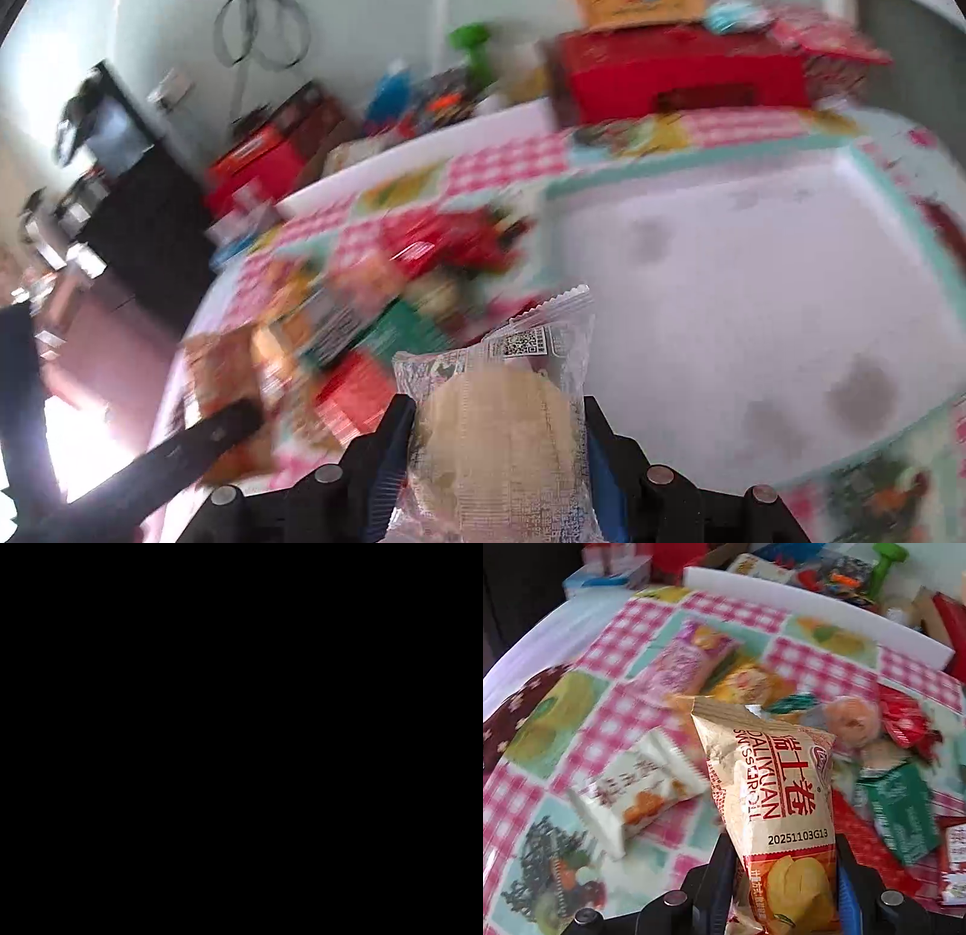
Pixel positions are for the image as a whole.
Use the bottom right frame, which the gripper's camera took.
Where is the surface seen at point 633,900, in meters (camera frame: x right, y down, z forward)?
(-0.064, 0.102, 0.170)

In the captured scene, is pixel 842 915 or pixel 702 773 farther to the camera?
pixel 702 773

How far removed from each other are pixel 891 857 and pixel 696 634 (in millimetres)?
250

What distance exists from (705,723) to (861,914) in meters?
0.080

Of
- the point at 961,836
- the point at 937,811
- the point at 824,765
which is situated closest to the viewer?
the point at 824,765

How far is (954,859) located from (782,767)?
7.20 inches

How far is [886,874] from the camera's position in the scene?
0.571 feet

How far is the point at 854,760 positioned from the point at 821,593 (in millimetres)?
363

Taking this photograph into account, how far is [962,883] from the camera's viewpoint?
147 mm

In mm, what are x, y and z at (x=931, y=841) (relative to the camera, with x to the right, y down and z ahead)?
(149, 75, 173)

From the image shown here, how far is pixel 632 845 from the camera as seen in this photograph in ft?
0.631

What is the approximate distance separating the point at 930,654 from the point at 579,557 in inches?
27.67

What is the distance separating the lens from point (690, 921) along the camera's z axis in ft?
0.230

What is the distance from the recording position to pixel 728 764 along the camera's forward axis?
0.334 ft

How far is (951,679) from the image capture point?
320 mm

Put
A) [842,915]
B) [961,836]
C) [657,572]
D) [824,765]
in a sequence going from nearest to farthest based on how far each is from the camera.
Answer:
[842,915] → [824,765] → [961,836] → [657,572]

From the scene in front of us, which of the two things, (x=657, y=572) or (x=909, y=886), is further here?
(x=657, y=572)

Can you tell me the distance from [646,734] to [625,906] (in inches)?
4.97

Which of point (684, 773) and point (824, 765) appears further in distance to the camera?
point (684, 773)

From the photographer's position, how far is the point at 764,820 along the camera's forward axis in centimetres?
9.0

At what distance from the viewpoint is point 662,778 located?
205 mm

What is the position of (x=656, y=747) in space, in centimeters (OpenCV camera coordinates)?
(-5.1, 0.6, 22.3)

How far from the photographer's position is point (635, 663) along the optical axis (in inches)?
11.52
